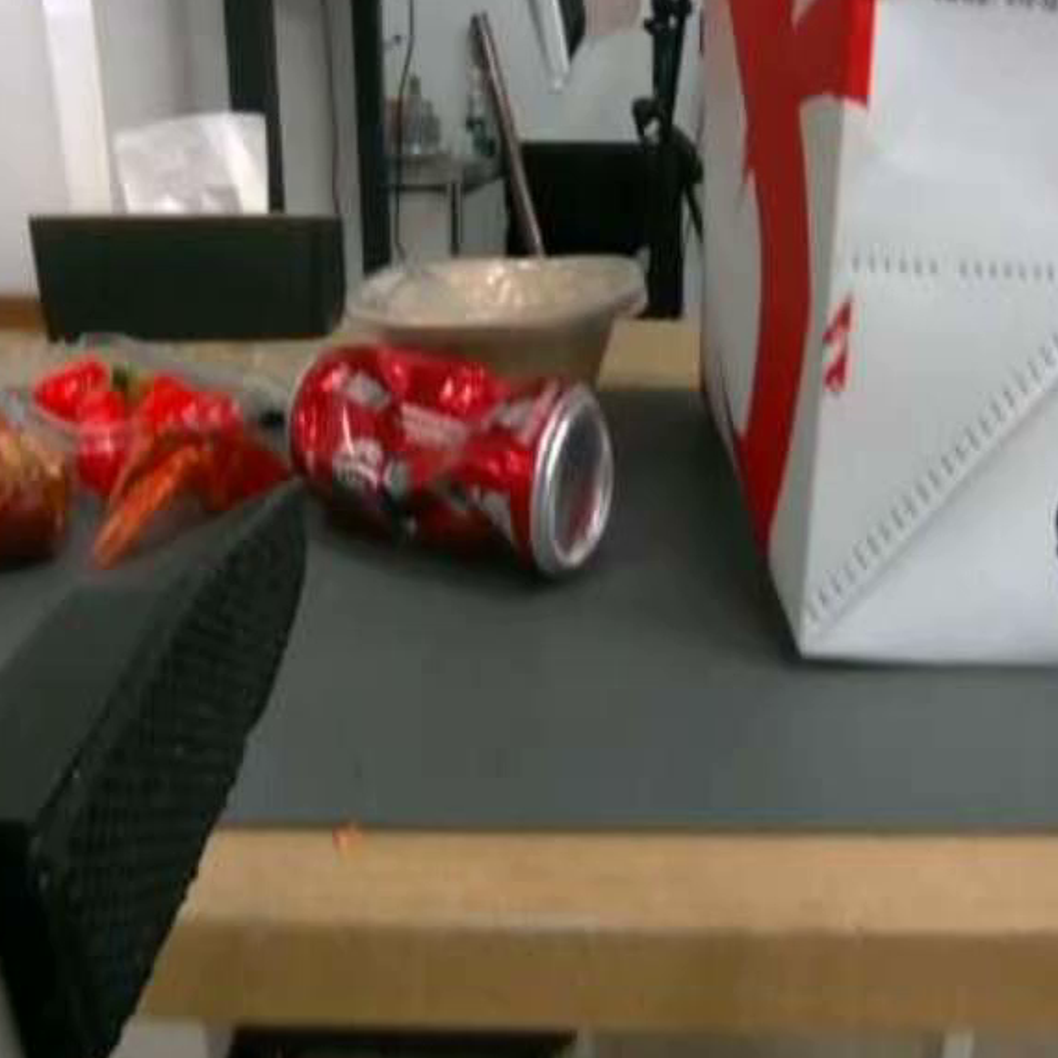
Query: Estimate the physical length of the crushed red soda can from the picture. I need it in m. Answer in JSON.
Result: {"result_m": 0.145}
